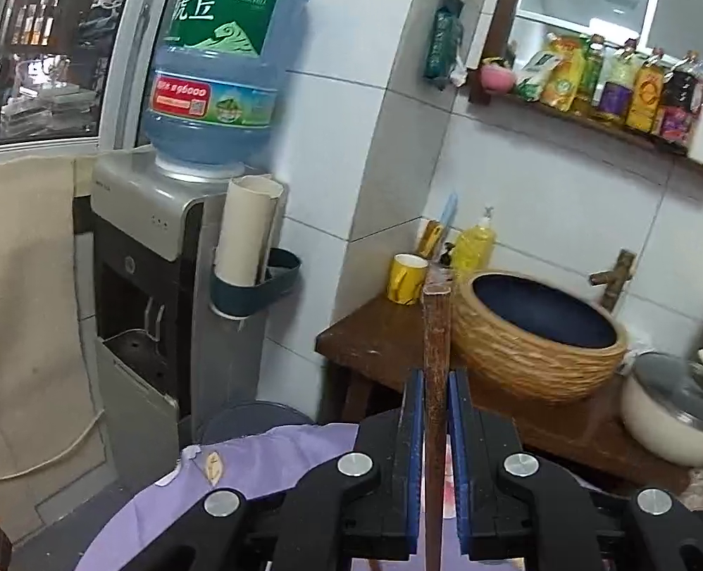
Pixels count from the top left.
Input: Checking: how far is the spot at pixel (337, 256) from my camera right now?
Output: Its depth is about 867 mm.
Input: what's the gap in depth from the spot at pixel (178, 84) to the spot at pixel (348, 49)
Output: Estimated 97 mm.
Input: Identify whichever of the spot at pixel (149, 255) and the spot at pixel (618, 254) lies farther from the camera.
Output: The spot at pixel (618, 254), by depth.
